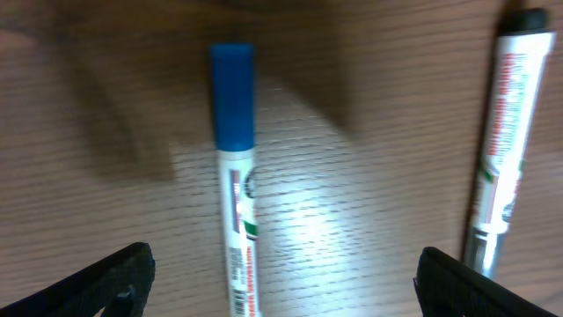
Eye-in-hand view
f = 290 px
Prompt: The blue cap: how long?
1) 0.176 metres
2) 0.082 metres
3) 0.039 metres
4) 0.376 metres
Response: 3

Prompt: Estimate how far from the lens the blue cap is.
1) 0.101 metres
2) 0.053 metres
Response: 1

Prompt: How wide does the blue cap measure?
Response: 0.015 metres

